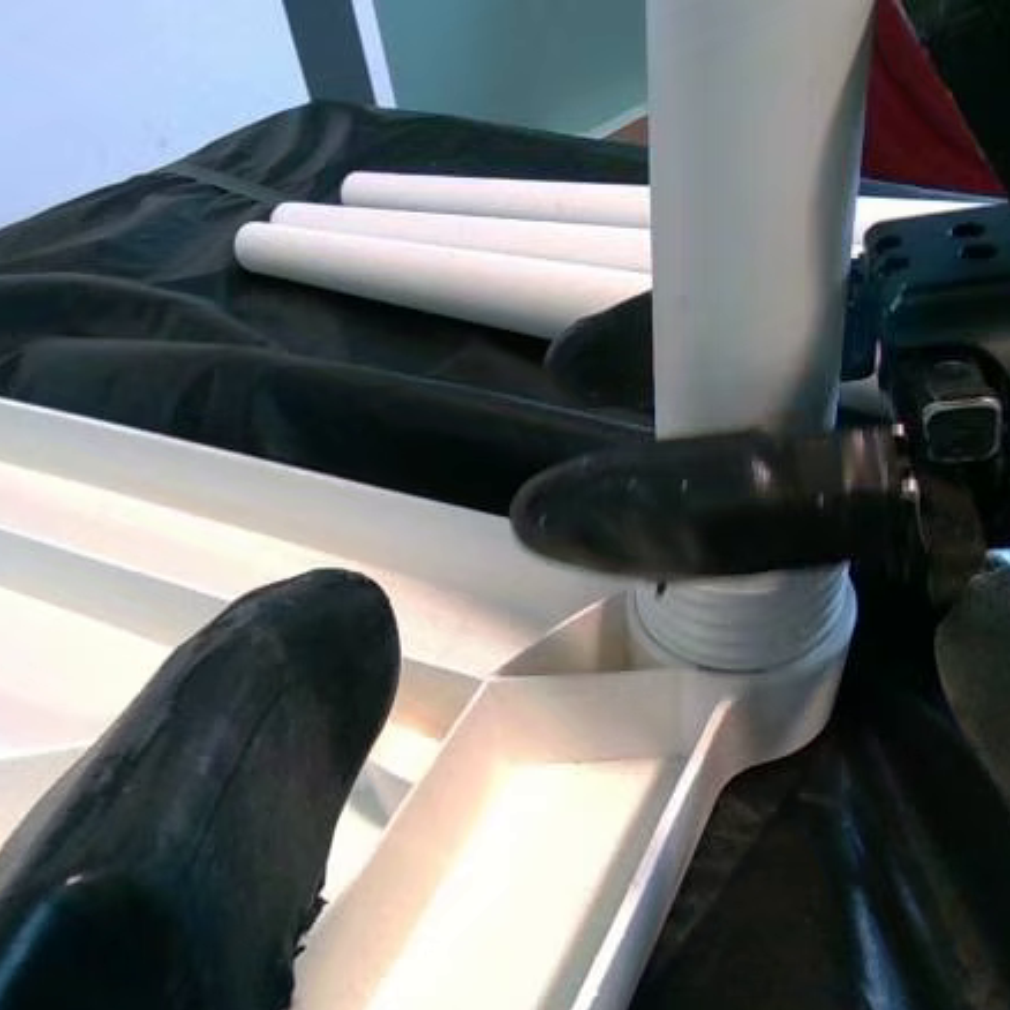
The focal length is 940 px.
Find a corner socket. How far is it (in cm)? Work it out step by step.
Pixel: (745, 635)
Endpoints: (635, 634), (853, 614)
Apparent size = sqrt((853 - 635)^2 + (634 - 614)^2) = 219 px
Physical size: about 5.1 cm
Depth = focal length * physical size / apparent size = 940 * 5.1 / 219 = 21.9 cm
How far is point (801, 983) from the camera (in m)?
0.180
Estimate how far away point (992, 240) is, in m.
0.173
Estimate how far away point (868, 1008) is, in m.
0.175
